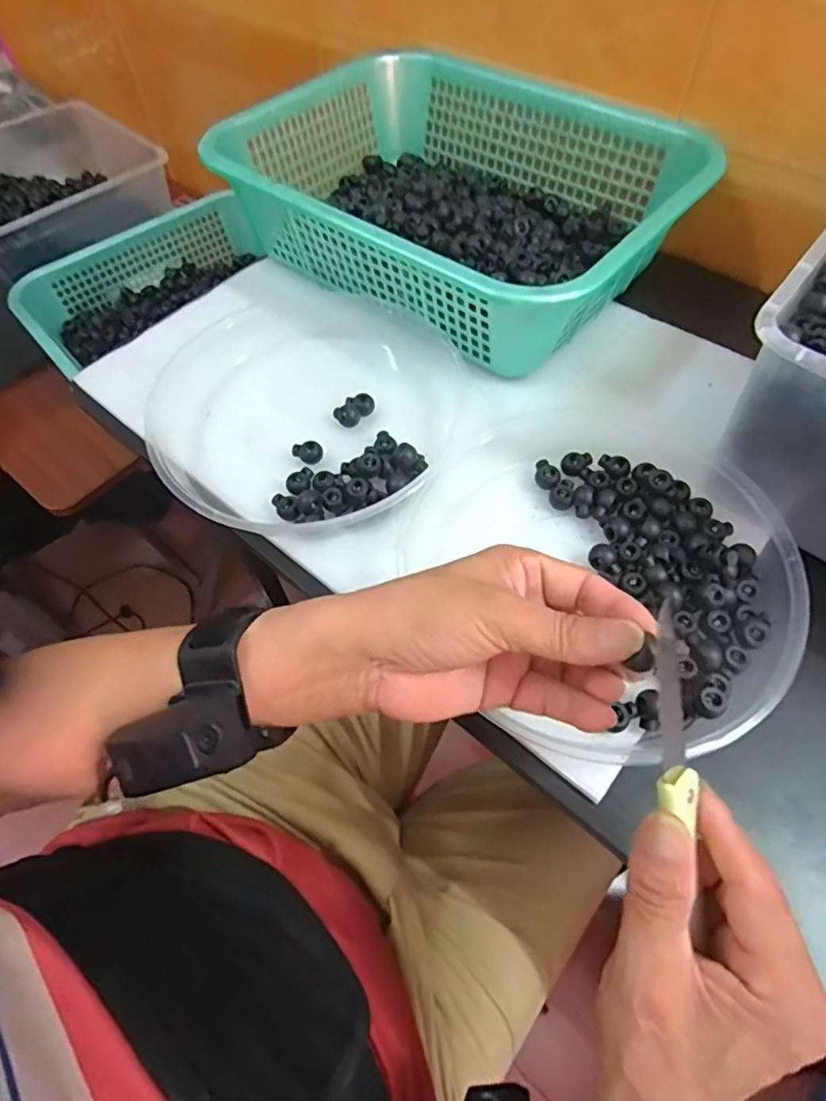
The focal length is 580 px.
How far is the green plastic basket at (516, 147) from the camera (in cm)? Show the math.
Edges: (247, 109), (615, 299)
True size ≈ 37.3 cm
Apparent size = √((615 - 247)² + (299 - 109)²) = 414 px
Distance = focal length · true size / apparent size = 580 · 37.3 / 414 = 52.3 cm
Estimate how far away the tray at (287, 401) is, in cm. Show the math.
Edges: (147, 403), (462, 403)
True size ≈ 24.7 cm
Apparent size = 462 - 147 = 315 px
Distance = focal length · true size / apparent size = 580 · 24.7 / 315 = 45.5 cm
